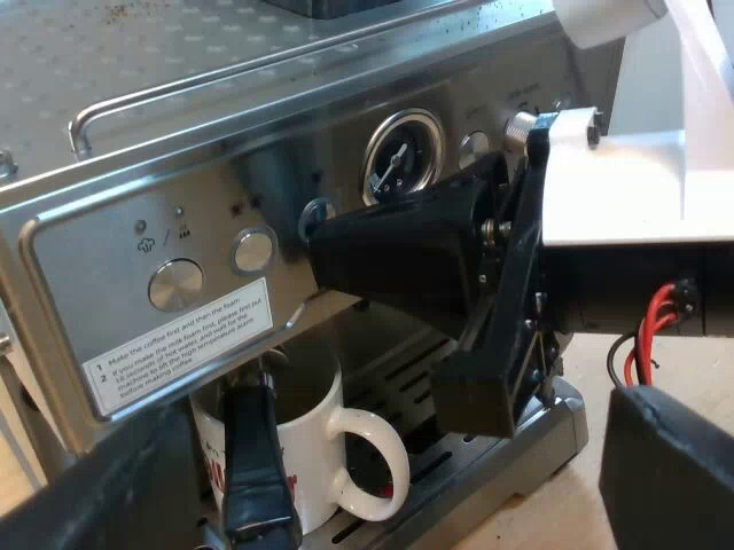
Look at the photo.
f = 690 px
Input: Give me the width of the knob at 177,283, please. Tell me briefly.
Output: About 1.8 cm across.
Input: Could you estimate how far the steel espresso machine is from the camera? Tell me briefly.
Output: Approximately 23.3 cm.
